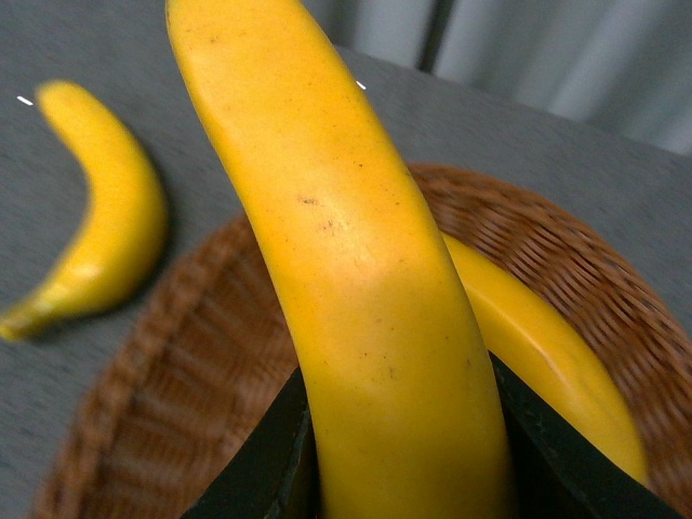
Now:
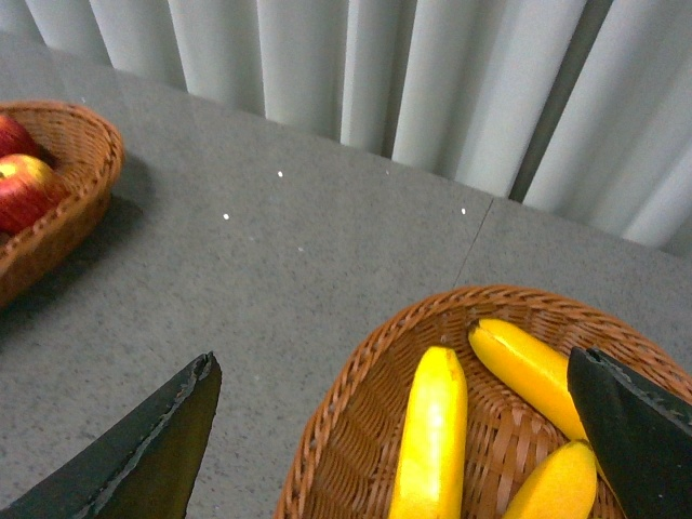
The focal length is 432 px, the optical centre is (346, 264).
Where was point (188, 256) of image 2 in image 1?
out of view
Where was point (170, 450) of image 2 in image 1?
on the gripper
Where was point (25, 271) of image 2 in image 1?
out of view
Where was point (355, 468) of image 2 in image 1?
[188, 429]
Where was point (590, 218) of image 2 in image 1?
[512, 92]
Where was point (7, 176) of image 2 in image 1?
out of view
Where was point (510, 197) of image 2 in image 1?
[420, 68]
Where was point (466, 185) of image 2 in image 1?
[365, 53]
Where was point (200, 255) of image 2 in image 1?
out of view
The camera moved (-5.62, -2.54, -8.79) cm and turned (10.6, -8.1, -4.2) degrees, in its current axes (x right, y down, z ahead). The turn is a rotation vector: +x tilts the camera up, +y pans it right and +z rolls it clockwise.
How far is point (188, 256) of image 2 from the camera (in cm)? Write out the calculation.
Same point in image 1: out of view, so can't triangulate
Depth by eye ≈ 42.2 cm
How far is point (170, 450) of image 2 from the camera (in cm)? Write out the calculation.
Same point in image 1: it moves with the camera, so can't triangulate
Depth by eye ≈ 7.8 cm
